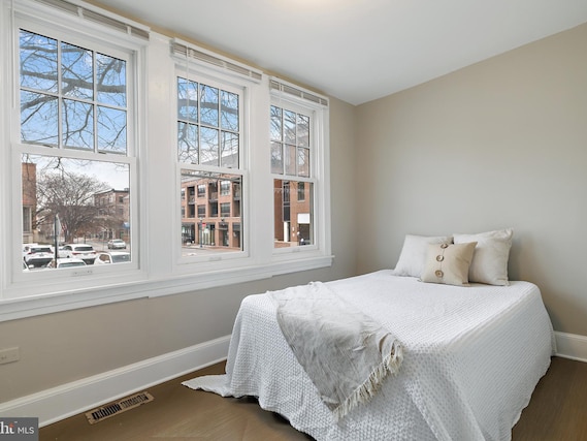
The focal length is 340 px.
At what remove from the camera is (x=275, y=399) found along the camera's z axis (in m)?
1.96

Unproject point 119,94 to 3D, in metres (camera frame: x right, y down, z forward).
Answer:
(-1.22, -0.88, 2.39)

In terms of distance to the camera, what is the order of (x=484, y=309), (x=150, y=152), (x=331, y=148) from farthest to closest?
(x=331, y=148) > (x=150, y=152) > (x=484, y=309)

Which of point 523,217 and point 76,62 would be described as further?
point 523,217

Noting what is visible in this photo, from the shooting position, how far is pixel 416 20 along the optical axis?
2.43 meters

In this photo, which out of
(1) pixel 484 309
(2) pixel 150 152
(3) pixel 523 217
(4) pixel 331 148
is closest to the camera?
(1) pixel 484 309

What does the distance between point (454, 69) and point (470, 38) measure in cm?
58

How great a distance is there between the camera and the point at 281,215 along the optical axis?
11.4 feet

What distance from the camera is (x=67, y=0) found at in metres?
2.06

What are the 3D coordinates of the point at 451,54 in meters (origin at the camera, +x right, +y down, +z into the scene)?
(1.38, -1.45, 2.94)

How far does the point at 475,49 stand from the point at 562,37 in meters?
0.63

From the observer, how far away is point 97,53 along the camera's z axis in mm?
2300

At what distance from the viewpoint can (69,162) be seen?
85.6 inches

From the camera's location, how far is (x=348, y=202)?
4048 mm

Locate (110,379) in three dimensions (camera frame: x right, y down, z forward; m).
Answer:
(-1.19, 1.03, 2.22)

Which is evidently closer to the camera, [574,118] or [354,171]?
[574,118]

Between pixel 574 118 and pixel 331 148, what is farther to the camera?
pixel 331 148

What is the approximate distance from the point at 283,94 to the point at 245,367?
2.45m

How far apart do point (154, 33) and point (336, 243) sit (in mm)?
2634

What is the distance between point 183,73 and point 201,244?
4.50 ft

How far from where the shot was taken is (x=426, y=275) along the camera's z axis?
2841 millimetres

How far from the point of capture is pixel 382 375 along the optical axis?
1480mm

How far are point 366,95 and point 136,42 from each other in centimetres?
243
